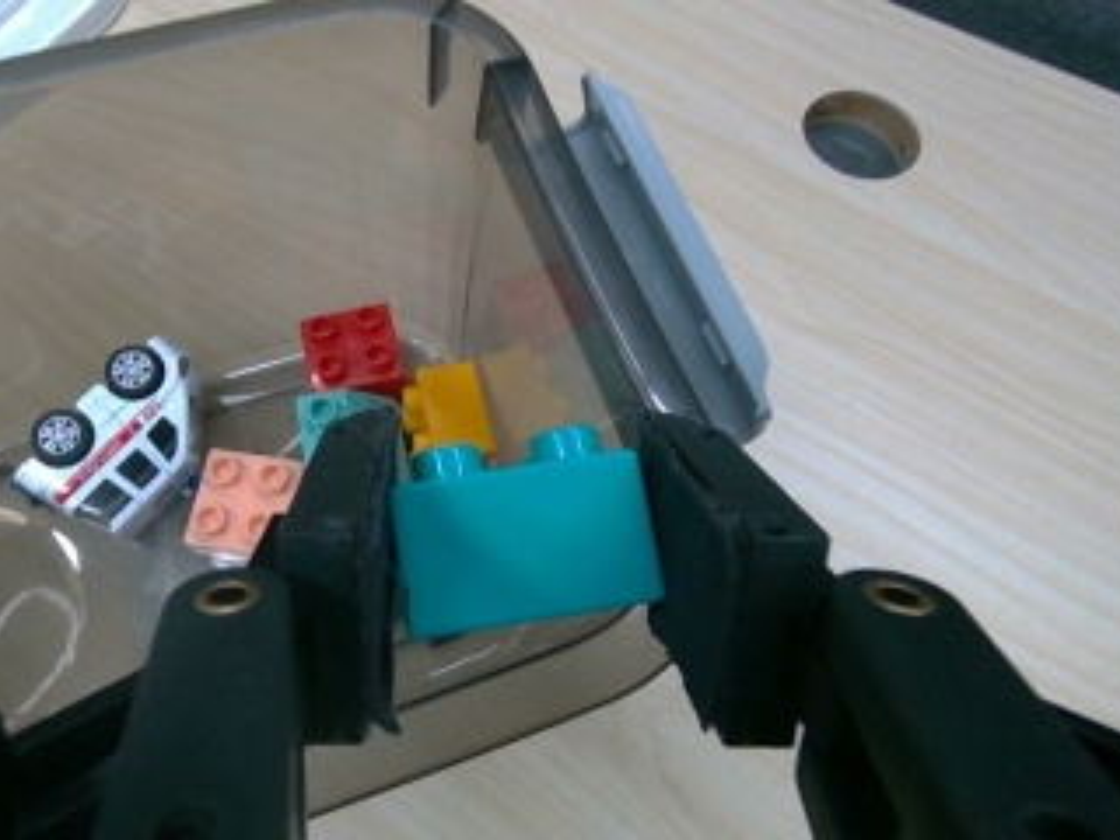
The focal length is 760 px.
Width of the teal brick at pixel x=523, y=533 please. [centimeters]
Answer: 1.8 centimeters.
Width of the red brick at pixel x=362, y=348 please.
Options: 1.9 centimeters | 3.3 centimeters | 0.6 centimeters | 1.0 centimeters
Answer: 3.3 centimeters
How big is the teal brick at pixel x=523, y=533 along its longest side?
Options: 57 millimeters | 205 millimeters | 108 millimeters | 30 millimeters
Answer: 30 millimeters
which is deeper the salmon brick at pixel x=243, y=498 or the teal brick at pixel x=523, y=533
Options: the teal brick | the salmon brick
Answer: the salmon brick
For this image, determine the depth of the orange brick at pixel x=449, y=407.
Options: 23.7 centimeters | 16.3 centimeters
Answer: 23.7 centimeters
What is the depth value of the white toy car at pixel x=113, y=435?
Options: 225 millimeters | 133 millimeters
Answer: 225 millimeters
